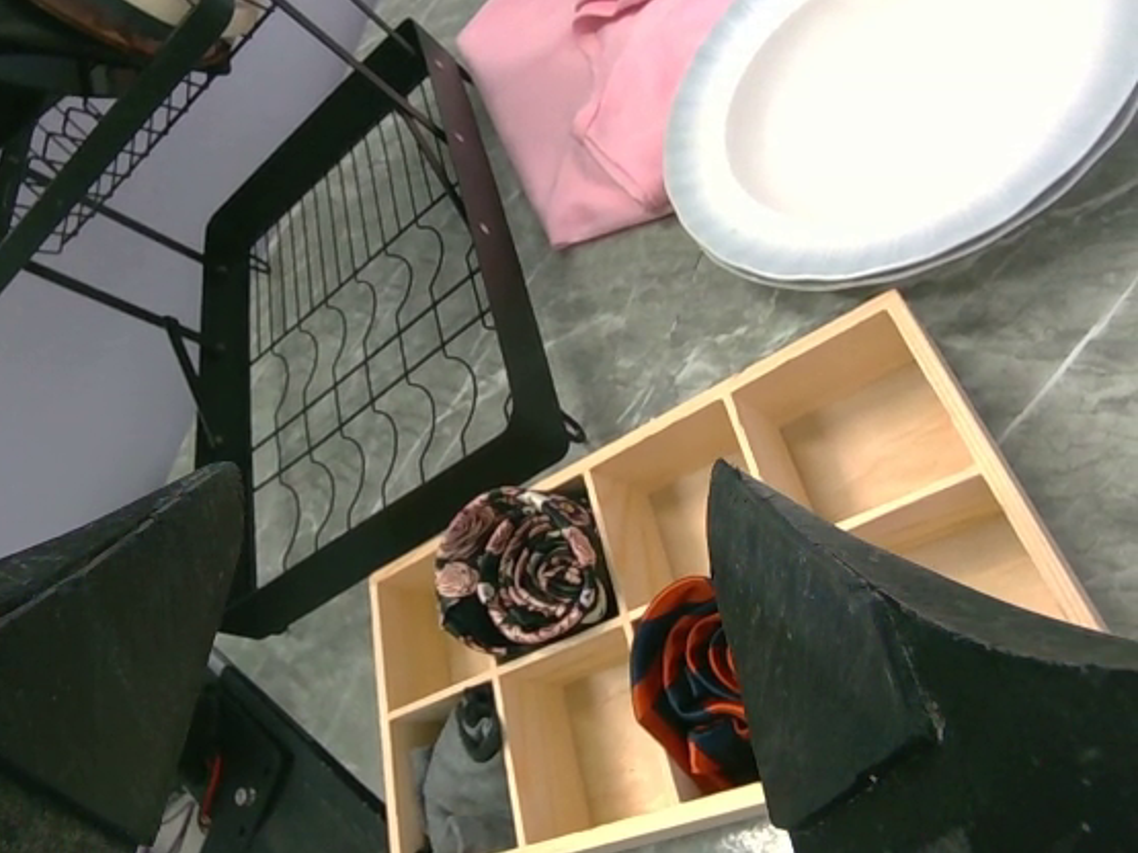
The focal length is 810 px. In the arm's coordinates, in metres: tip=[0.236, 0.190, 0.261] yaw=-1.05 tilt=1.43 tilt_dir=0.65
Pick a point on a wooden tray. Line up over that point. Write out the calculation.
Wooden tray: pixel (854, 421)
Where the gripper would land: (905, 666)
Gap right in the image: about 0.002 m
Gap up in the image: about 0.105 m
Image right, in the arm's axes = (cos(yaw), sin(yaw)) = (cos(-1.05), sin(-1.05)) = (0.498, -0.867)
Image up, in the arm's axes = (-sin(yaw), cos(yaw)) = (0.867, 0.498)
Move = gap right * image right + gap up * image up = 0.002 * (0.498, -0.867) + 0.105 * (0.867, 0.498) = (0.092, 0.051) m
Target = tip + move = (0.236, 0.190) + (0.092, 0.051) = (0.328, 0.241) m
Length of the move = sqrt(0.092^2 + 0.051^2) = 0.105 m
Lined up before moving (within 0.02 m)? 0.105 >= 0.02, so no
